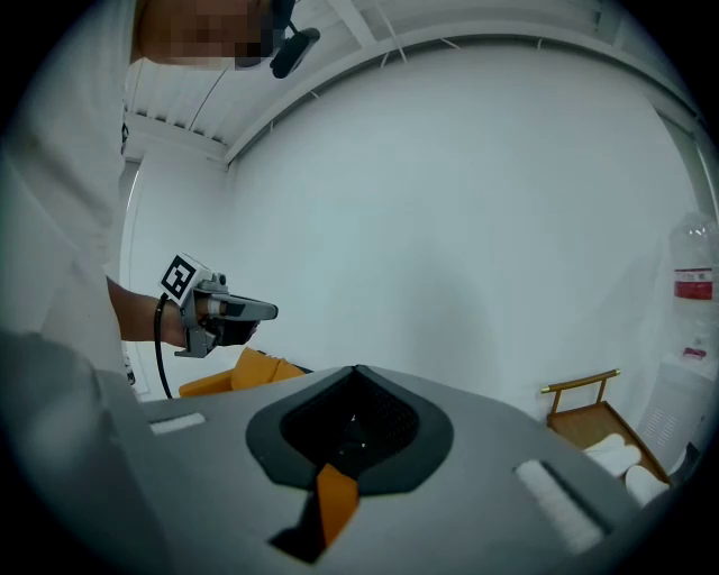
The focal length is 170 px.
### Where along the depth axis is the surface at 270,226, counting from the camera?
Approximately 46.1 in.

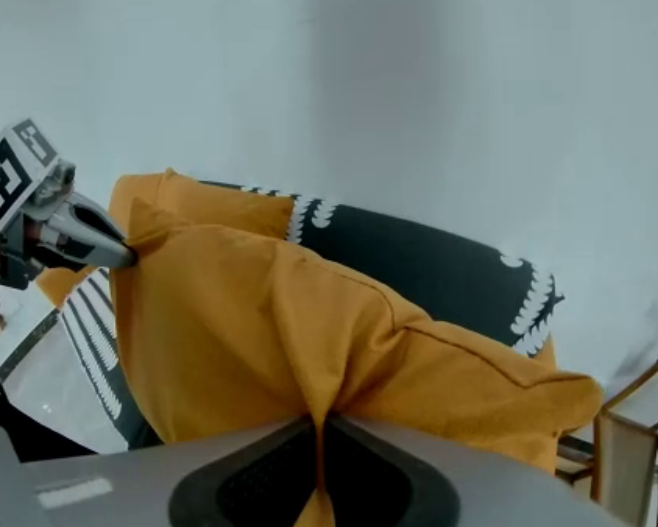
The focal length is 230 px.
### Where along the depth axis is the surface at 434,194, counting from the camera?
Approximately 17.1 in.

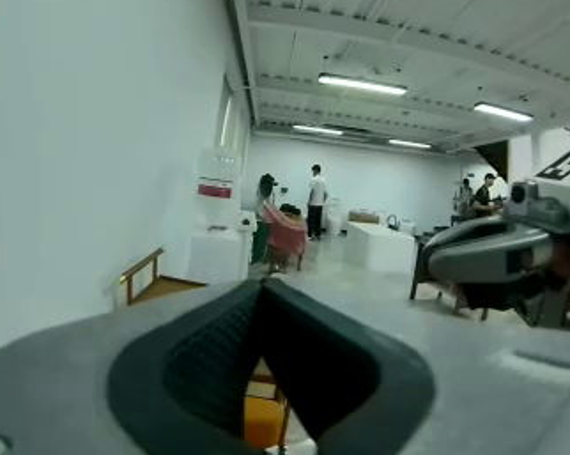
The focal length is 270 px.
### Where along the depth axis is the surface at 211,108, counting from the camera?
Approximately 85.7 in.

